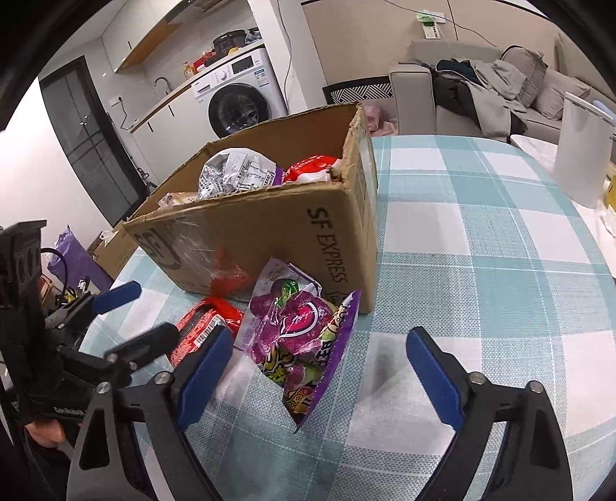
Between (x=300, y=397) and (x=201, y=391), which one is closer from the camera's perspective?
(x=201, y=391)

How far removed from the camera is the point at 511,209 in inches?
8.42

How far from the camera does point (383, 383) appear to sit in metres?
0.147

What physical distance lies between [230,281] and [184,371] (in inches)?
5.01

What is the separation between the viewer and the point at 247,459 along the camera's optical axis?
0.125 meters

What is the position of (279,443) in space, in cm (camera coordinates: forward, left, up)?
(13.2, 2.9, -12.6)

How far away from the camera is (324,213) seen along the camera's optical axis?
110 millimetres

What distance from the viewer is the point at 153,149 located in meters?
2.011

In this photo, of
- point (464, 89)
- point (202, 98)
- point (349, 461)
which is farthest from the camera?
point (202, 98)

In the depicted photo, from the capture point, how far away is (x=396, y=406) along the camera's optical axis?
0.133m

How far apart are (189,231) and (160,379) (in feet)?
0.377

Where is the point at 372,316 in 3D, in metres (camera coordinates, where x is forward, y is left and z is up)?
(0.184, -0.042, -0.040)

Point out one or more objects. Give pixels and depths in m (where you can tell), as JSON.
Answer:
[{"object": "red snack packet", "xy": [204, 327]}, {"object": "teal checked tablecloth", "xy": [481, 239], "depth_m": 0.201}, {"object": "purple candy bag", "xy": [300, 338], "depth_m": 0.127}, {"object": "white bin", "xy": [581, 150]}, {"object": "brown SF cardboard box", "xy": [270, 231], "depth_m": 0.130}]

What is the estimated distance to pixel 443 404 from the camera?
68 millimetres

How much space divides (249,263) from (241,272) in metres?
0.019

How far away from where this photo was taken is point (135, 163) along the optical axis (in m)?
2.053

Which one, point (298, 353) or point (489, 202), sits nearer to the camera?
point (298, 353)

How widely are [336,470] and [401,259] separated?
18.4cm
